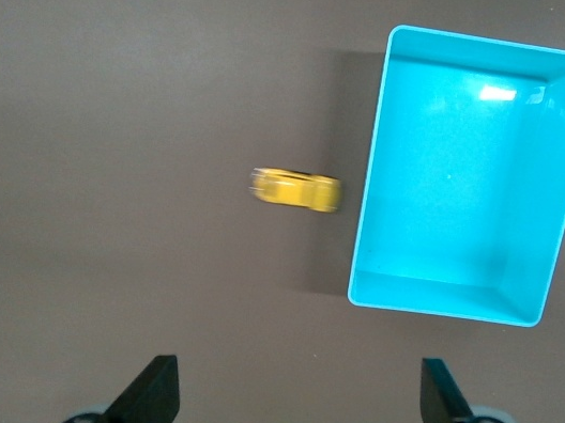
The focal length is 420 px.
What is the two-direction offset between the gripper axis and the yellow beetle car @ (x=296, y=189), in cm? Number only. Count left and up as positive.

[+3.0, +5.2]

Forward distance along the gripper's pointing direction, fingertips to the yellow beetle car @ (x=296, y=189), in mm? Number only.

391

